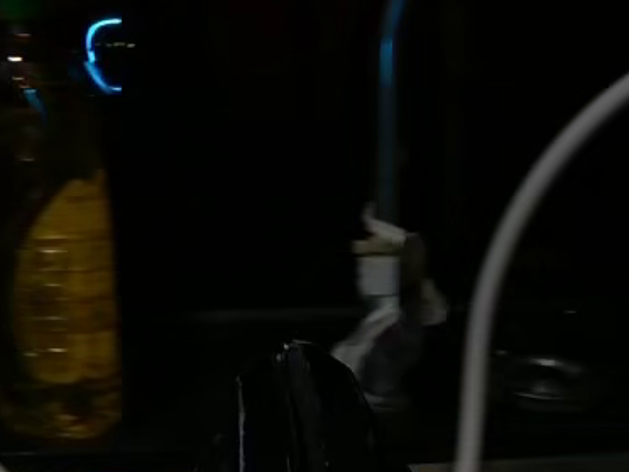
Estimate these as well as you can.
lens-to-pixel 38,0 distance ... 362 mm.
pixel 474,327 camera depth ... 372 mm.
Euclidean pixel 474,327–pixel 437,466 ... 85 mm.
